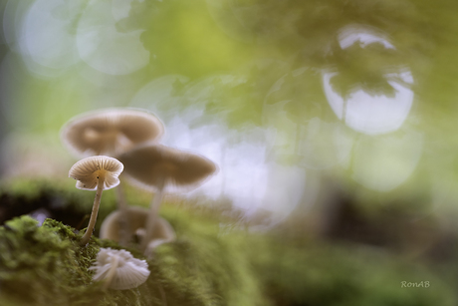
Input: How far away does the tiny white mushroom @ x=97, y=181 sit from the point where this was shot (centimeters)? Format: JSON
Output: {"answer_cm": 7.1}
Input: the camera and the mushroom @ x=111, y=138 more than 25 cm apart? Format: JSON
Output: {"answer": false}
Input: depth from camera for the mushroom stem @ x=94, y=211
(in centimeters) Format: JSON
Output: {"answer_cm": 6.9}
Input: Need depth of the white mushroom @ x=163, y=174 from the camera. (in centimeters) Format: JSON
Output: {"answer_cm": 10.6}
Input: Give me the depth of the curved mushroom stem @ x=152, y=217. (in centimeters) Format: JSON
Output: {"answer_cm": 10.1}
Input: Under 6 cm from the camera, the surface at x=81, y=195? Format: JSON
Output: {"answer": false}
Input: Okay, the surface at x=114, y=231 versus the surface at x=411, y=36: which one's closer to the camera? Format: JSON
Output: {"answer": "surface at x=114, y=231"}
